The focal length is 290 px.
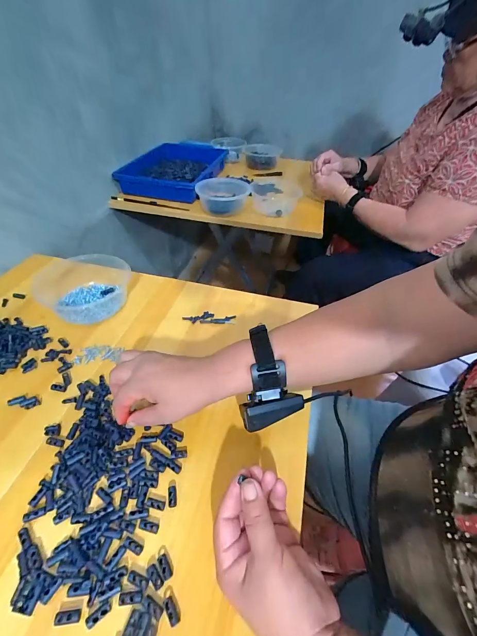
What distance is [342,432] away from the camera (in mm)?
416

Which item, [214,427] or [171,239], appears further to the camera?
[171,239]

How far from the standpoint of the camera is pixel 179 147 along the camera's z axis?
93.6cm

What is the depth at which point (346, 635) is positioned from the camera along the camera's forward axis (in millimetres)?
204

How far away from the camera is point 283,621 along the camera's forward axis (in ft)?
0.650

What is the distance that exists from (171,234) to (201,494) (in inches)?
40.12

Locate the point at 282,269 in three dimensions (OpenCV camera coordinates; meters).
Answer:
(0.212, -0.234, 1.410)

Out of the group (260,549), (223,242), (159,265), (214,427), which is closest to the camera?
(260,549)

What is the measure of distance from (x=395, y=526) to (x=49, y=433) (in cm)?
35.9

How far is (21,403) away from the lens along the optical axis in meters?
0.360

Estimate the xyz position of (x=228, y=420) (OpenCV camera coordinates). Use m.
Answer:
(-0.012, 0.124, 0.355)

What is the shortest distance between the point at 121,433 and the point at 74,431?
0.181 feet

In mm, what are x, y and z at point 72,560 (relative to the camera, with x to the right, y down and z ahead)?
(-144, 211, 255)

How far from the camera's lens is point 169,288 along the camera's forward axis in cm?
53.8

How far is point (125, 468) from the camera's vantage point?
312 mm

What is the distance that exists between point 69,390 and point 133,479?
0.488ft

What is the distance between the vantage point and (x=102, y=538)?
26.8cm

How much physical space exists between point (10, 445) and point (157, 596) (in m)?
0.223

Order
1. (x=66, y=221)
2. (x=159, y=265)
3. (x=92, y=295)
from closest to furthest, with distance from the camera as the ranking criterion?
(x=92, y=295), (x=66, y=221), (x=159, y=265)

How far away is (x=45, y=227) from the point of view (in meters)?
0.602

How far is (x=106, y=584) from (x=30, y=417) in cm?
20.1

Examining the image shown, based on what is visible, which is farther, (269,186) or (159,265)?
(159,265)

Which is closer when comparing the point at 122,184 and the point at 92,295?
the point at 92,295
